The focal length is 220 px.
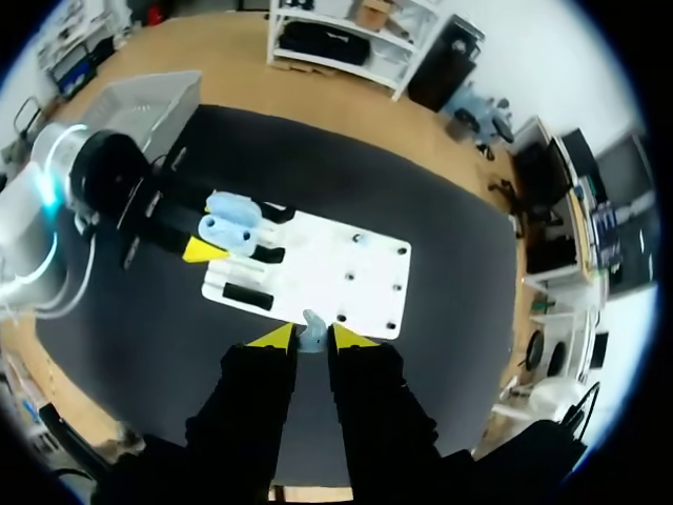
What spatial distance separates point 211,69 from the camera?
4.247 ft

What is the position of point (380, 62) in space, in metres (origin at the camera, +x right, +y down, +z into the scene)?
(0.458, -1.452, 1.274)

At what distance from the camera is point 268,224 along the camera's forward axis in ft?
1.041

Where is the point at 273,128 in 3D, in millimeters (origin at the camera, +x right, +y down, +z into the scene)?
(-90, -218, 369)

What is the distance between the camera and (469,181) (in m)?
1.439

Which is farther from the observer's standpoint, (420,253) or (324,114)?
(324,114)

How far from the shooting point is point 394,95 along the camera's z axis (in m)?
1.481

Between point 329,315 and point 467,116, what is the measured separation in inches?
76.35

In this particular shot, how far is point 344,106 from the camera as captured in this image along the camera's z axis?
139.4 centimetres

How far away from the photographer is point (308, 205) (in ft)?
1.124

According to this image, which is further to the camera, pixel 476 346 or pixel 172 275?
pixel 476 346

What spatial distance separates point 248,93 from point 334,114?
659 millimetres

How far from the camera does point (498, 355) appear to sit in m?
0.348

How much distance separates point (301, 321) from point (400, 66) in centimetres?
190.1

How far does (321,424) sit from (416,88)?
222.5 cm

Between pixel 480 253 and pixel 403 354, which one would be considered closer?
pixel 403 354

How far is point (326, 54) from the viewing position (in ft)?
4.300
